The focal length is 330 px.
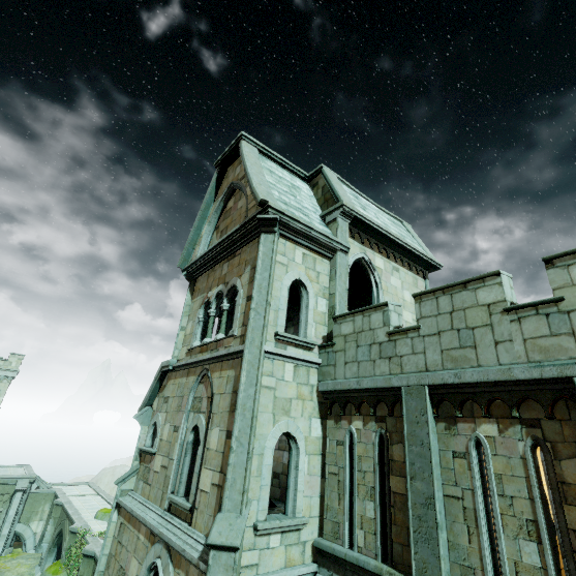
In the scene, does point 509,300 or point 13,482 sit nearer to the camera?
point 509,300

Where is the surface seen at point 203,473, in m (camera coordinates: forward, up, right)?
(8.99, -4.80, -2.19)

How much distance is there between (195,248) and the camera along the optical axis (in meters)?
14.6

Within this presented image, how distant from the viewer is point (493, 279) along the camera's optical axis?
658cm

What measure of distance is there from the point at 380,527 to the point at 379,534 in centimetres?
11

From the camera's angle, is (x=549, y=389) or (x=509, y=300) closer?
(x=549, y=389)

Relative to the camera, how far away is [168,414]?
12.2 meters

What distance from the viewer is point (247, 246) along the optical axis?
1118 centimetres

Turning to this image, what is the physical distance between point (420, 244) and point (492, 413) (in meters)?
11.1

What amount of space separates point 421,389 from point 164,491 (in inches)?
328

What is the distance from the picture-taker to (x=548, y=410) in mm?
5415

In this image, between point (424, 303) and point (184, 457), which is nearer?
point (424, 303)

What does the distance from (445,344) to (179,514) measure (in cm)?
841

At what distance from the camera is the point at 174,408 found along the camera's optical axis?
1186 cm

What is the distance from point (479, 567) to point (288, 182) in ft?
40.5

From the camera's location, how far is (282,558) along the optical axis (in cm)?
792

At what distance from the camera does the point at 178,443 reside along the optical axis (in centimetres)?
1067

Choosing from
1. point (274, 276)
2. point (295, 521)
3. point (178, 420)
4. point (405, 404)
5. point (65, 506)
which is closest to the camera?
point (405, 404)

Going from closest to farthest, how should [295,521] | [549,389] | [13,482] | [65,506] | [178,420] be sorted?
[549,389], [295,521], [178,420], [65,506], [13,482]

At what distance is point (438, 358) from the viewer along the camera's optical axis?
23.2 ft

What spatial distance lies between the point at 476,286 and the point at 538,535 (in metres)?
4.23

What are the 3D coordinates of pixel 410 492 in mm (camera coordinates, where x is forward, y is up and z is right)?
(6739, -4101, 2465)

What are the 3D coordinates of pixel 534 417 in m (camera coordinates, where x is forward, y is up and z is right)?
(5.62, -2.22, 4.26)
